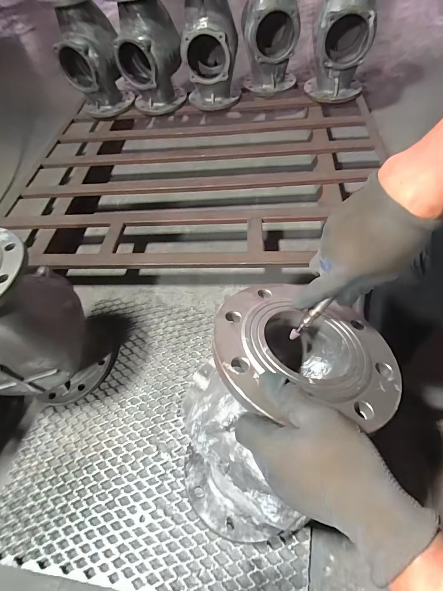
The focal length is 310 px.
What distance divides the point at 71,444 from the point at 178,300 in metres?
0.409

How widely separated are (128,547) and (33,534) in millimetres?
188

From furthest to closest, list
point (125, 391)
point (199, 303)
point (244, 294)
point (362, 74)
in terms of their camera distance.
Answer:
point (362, 74) > point (199, 303) > point (125, 391) > point (244, 294)

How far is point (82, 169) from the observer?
120.7 centimetres

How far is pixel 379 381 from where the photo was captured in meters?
0.336

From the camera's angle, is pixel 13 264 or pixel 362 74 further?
pixel 362 74

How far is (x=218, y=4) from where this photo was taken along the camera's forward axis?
0.962 m

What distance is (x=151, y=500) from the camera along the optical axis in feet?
2.040

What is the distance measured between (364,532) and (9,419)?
833 millimetres

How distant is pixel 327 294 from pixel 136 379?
0.572m

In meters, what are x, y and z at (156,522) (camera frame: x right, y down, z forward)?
(-0.120, 0.423, 0.602)

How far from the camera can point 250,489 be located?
387mm

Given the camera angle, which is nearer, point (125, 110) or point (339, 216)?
point (339, 216)

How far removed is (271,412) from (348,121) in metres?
1.173

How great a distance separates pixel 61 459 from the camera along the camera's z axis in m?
0.685

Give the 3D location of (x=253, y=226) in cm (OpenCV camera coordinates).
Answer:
(8.9, -18.8, 83.9)

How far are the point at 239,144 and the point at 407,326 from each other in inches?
38.30

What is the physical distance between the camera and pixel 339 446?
0.787ft

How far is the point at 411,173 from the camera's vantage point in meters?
0.257

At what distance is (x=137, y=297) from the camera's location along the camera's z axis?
89.8 cm

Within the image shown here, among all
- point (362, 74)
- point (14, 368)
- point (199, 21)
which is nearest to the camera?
point (14, 368)

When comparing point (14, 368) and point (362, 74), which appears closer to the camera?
point (14, 368)

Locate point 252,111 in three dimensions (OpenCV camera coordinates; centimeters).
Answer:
(13.4, -78.1, 128.4)
